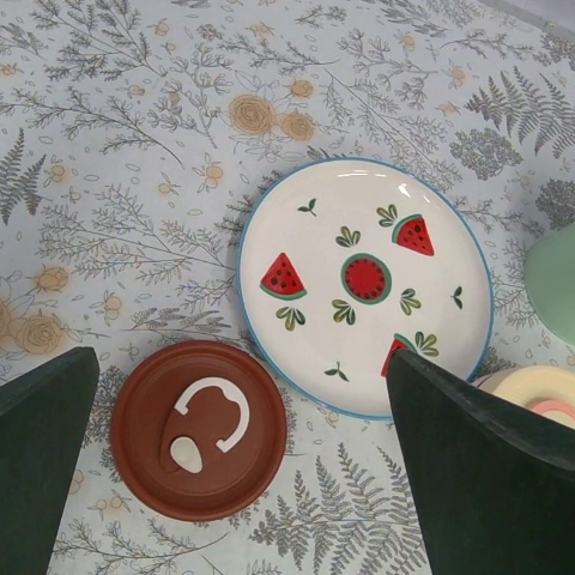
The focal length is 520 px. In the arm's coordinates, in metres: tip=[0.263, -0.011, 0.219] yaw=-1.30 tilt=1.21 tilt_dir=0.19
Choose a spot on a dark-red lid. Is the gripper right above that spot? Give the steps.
Dark-red lid: at (199, 429)
Going straight down, the gripper lands at: (183, 418)
Gap right in the picture ≈ 0.010 m
Gap up in the picture ≈ -0.007 m
Picture right, in the arm's axes = (cos(yaw), sin(yaw)) = (cos(-1.30), sin(-1.30)) = (0.267, -0.964)
Picture up, in the arm's axes = (-sin(yaw), cos(yaw)) = (0.964, 0.267)
Move = gap right · picture right + gap up · picture up = 0.010 · (0.267, -0.964) + (-0.007) · (0.964, 0.267) = (-0.004, -0.012) m
New position = tip + move = (0.263, -0.011) + (-0.004, -0.012) = (0.259, -0.023) m
Length of the move = √((-0.004)² + (-0.012)²) = 0.013 m
Lined up (within 0.02 m)? 0.013 < 0.02, so yes
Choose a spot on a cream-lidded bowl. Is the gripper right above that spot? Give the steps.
Cream-lidded bowl: at (555, 397)
Going straight down, the gripper lands at: (183, 418)
Gap right in the picture ≈ 0.240 m
Gap up in the picture ≈ 0.013 m
Picture right, in the arm's axes = (cos(yaw), sin(yaw)) = (cos(-1.30), sin(-1.30)) = (0.267, -0.964)
Picture up, in the arm's axes = (-sin(yaw), cos(yaw)) = (0.964, 0.267)
Move = gap right · picture right + gap up · picture up = 0.240 · (0.267, -0.964) + 0.013 · (0.964, 0.267) = (0.077, -0.228) m
New position = tip + move = (0.263, -0.011) + (0.077, -0.228) = (0.340, -0.239) m
Length of the move = √(0.077² + (-0.228)²) = 0.241 m
Lined up (within 0.02 m)? 0.241 ≥ 0.02, so no
